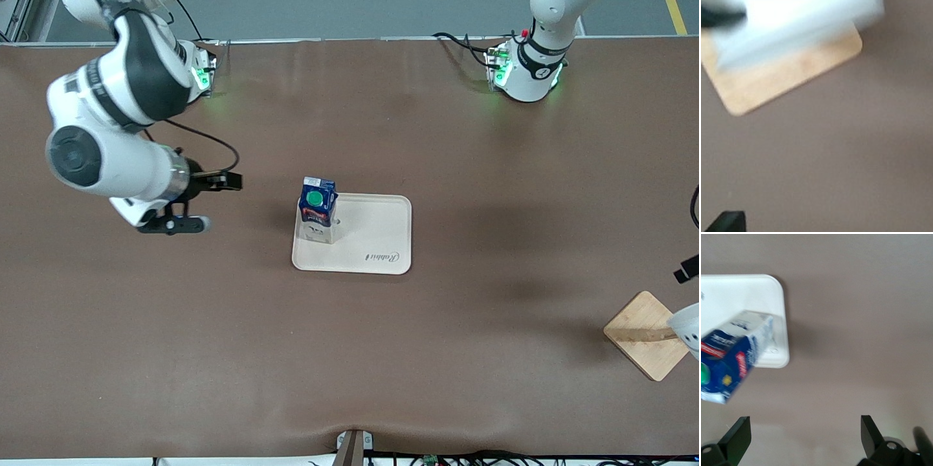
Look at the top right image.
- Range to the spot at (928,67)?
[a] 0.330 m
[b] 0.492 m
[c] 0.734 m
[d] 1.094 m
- b
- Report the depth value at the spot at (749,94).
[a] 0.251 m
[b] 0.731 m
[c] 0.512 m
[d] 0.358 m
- c
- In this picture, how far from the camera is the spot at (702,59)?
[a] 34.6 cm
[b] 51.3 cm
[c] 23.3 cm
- b
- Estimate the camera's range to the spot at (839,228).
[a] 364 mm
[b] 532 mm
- b
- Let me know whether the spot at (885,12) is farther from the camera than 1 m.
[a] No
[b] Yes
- a
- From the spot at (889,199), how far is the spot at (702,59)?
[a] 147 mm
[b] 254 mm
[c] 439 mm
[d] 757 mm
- b
